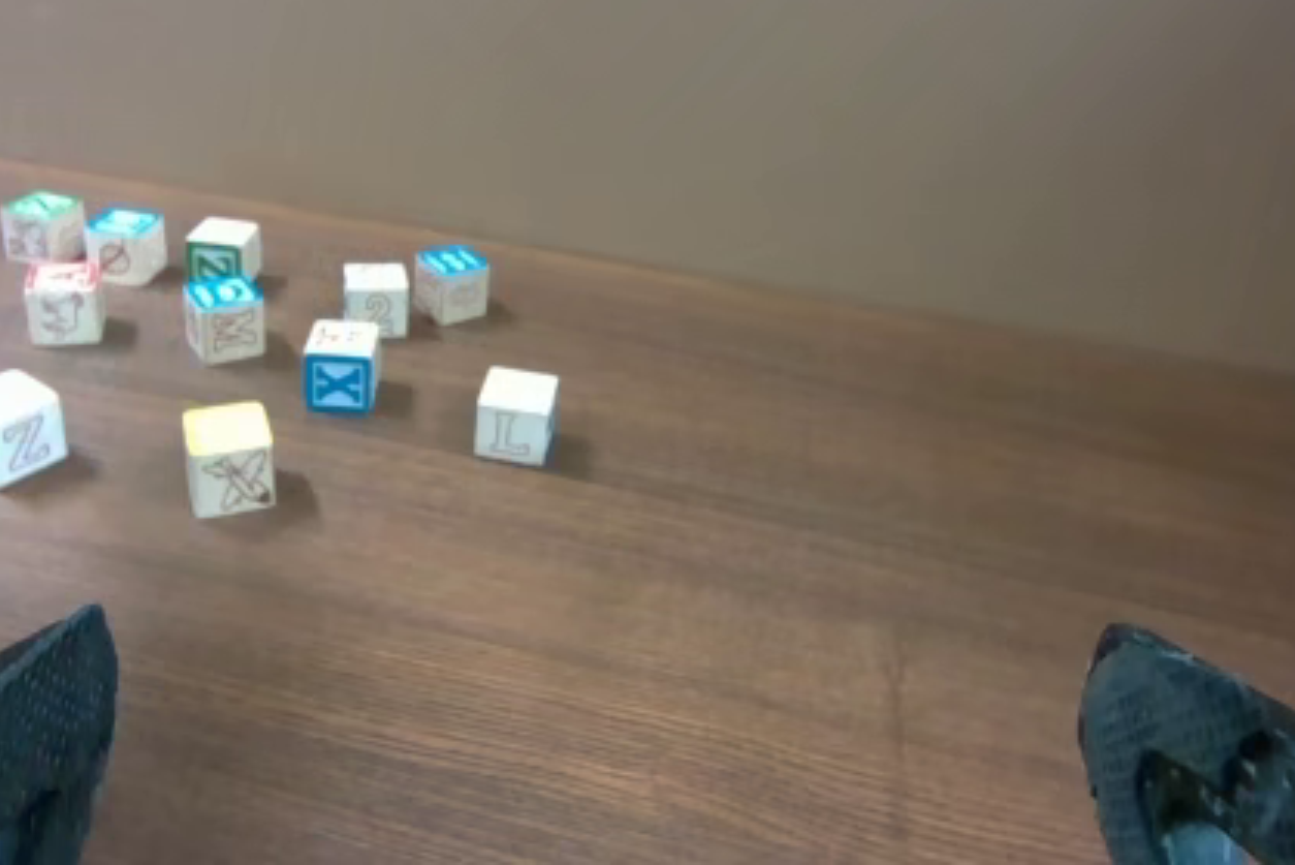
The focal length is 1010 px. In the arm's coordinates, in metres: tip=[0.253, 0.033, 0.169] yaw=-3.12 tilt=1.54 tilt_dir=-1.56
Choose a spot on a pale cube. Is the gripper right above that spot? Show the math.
Pale cube: at (1, 413)
Spot straight below the gripper: below the picture
Error right in the picture ~ -0.206 m
Error up in the picture ~ 0.243 m
Picture right, in the arm's axes = (cos(yaw), sin(yaw)) = (cos(-3.12), sin(-3.12)) = (-1.000, -0.022)
Picture up, in the arm's axes = (-sin(yaw), cos(yaw)) = (0.022, -1.000)
Move = error right * picture right + error up * picture up = -0.206 * (-1.000, -0.022) + 0.243 * (0.022, -1.000) = (0.211, -0.238) m
New position = tip + move = (0.253, 0.033) + (0.211, -0.238) = (0.464, -0.205) m
Distance to move = sqrt(0.211**2 + (-0.238)**2) = 0.318 m
Lined up (within 0.02 m)? 0.318 >= 0.02, so no
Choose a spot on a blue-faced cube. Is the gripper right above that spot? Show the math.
Blue-faced cube: at (345, 342)
Spot straight below the gripper: below the picture
Error right in the picture ~ -0.096 m
Error up in the picture ~ 0.324 m
Picture right, in the arm's axes = (cos(yaw), sin(yaw)) = (cos(-3.12), sin(-3.12)) = (-1.000, -0.022)
Picture up, in the arm's axes = (-sin(yaw), cos(yaw)) = (0.022, -1.000)
Move = error right * picture right + error up * picture up = -0.096 * (-1.000, -0.022) + 0.324 * (0.022, -1.000) = (0.103, -0.322) m
New position = tip + move = (0.253, 0.033) + (0.103, -0.322) = (0.356, -0.289) m
Distance to move = sqrt(0.103**2 + (-0.322)**2) = 0.338 m
Lined up (within 0.02 m)? 0.338 >= 0.02, so no
